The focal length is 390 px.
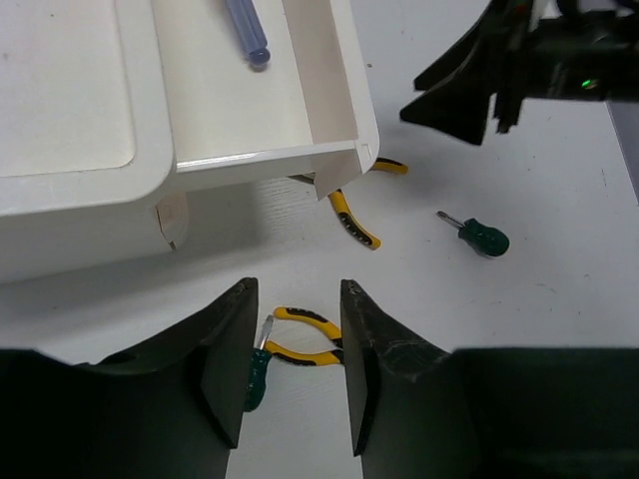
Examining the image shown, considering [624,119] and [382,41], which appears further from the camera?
[624,119]

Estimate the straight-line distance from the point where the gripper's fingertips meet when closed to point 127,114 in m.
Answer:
0.11

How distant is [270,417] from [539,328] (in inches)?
14.77

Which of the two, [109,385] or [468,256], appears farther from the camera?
[468,256]

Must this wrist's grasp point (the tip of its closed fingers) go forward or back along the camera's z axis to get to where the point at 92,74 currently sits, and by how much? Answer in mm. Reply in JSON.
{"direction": "forward", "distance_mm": 23}

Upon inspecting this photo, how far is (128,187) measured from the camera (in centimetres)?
16.1

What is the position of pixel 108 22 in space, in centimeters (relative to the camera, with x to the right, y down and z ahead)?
(-9.2, -10.0, 17.6)

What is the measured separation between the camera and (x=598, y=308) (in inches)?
21.99

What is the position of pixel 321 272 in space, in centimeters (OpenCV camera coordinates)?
(1.1, 3.4, 44.4)

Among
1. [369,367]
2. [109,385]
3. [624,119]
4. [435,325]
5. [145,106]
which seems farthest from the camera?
[624,119]

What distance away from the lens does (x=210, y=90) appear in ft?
0.87

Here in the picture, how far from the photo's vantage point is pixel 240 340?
0.377 ft

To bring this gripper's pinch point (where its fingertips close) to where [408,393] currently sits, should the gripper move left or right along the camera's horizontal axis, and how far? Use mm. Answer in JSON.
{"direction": "right", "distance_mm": 17}

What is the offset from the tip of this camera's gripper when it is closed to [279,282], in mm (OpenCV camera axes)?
(-31, 27, 280)

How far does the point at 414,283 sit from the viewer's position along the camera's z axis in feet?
1.56

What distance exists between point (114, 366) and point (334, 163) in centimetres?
20.0

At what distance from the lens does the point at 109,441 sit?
49mm

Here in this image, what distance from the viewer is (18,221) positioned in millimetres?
147

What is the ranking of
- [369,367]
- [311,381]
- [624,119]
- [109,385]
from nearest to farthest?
[109,385] < [369,367] < [311,381] < [624,119]

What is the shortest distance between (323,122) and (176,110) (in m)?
0.10

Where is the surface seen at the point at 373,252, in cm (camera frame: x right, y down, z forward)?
(7.3, 1.2, 46.5)

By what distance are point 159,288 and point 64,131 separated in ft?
0.82

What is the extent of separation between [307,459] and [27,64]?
16.33 inches

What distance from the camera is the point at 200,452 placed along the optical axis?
0.253 ft

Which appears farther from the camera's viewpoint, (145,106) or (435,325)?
(435,325)

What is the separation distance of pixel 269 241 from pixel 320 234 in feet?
0.20

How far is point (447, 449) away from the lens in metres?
0.04
